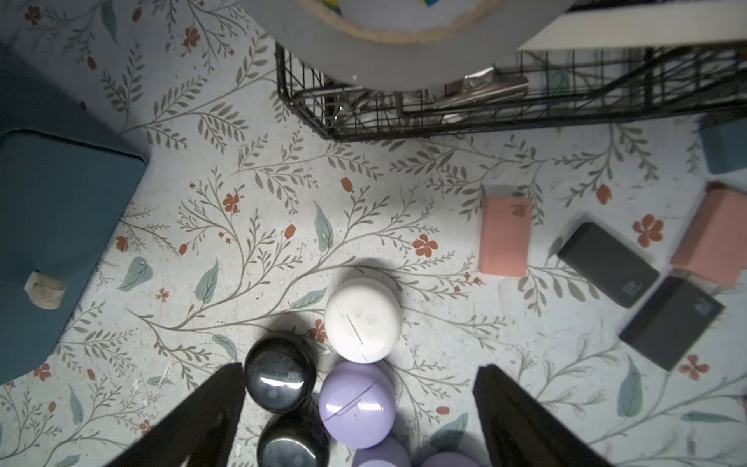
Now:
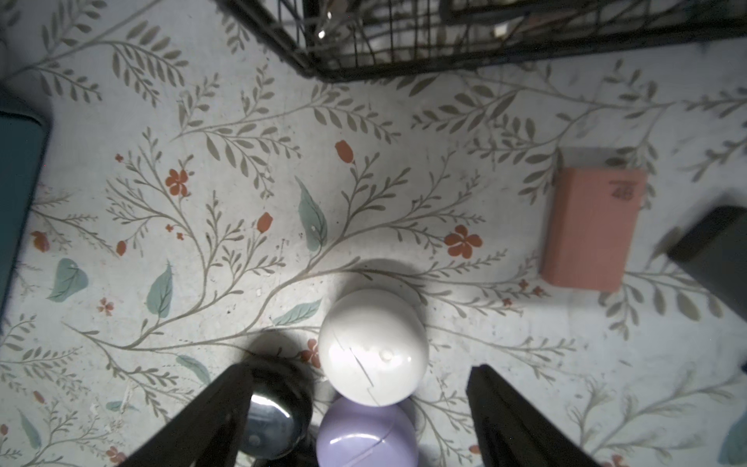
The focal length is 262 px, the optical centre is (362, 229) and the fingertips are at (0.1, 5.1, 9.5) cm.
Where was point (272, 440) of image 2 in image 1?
[286, 394]
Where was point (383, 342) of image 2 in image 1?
[370, 311]
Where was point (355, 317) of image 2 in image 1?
[350, 295]
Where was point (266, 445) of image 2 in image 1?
[281, 398]
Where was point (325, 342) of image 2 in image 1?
[329, 315]
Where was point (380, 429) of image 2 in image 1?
[367, 381]
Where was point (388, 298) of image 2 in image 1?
[374, 283]
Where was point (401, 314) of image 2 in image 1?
[383, 294]
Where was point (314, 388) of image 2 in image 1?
[318, 360]
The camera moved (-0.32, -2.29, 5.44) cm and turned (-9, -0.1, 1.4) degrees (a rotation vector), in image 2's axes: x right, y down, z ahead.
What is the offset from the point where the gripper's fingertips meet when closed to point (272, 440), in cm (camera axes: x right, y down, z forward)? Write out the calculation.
Same point in image 1: (286, 394)
Lens distortion: small
Without the rotation = (286, 394) rotated by (9, 0.1, -1.4) degrees = (296, 343)
Shift in y = 343 - 440 = -97 px
Pixels from centre = 343 - 229 = 114 px
Depth = (focal length * move down - pixels from centre * move ahead) / shift = (262 * (-2.29) - 114 * 5.44) / (-97) = (-599.98 - 620.16) / (-97) = -1220.14 / (-97) = 12.6 cm
Right of the camera ~ -4.3 cm
Down from the camera ~ 9.5 cm
From the fingertips = (right, down, depth) - fingertips = (-4.3, 9.5, 12.6) - (0.1, 5.1, 9.5) = (-4.4, 4.4, 3.1) cm
Between the fingers? no
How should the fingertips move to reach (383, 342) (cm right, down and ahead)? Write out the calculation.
Same point in image 1: (370, 311)
Lens distortion: small
Without the rotation = (370, 311) rotated by (9, 0.1, -1.4) degrees = (372, 267)
Shift in y = 267 - 342 = -75 px
Pixels from centre = 267 - 229 = 38 px
Depth = (focal length * move down - pixels from centre * move ahead) / shift = (262 * (-2.29) - 38 * 5.44) / (-75) = (-599.98 - 206.72) / (-75) = -806.7 / (-75) = 10.8 cm
Right of the camera ~ 0.9 cm
Down from the camera ~ 4.4 cm
From the fingertips = (right, down, depth) - fingertips = (0.9, 4.4, 10.8) - (0.1, 5.1, 9.5) = (0.8, -0.7, 1.3) cm
Between the fingers? maybe
